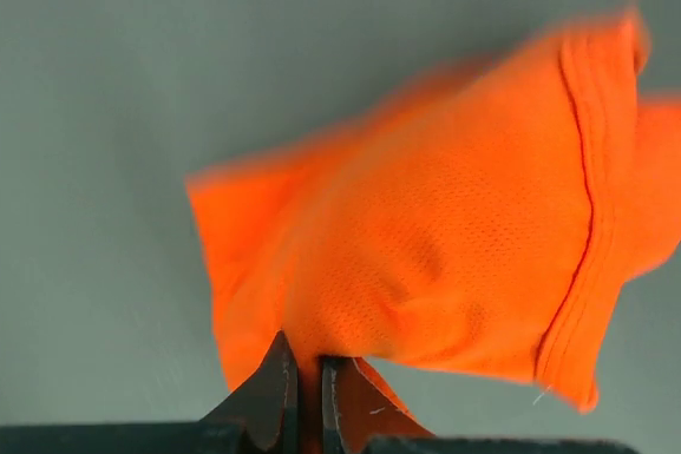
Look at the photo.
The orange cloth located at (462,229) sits 2 in from the gripper's fingertips.
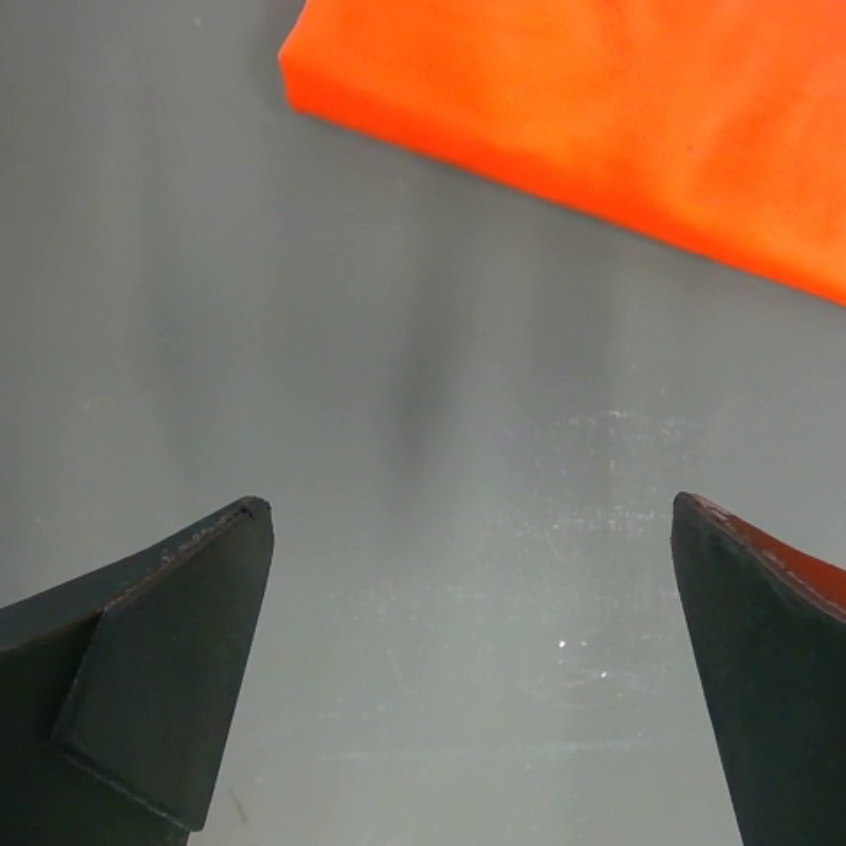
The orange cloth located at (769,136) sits 6 in from the gripper's fingertips.
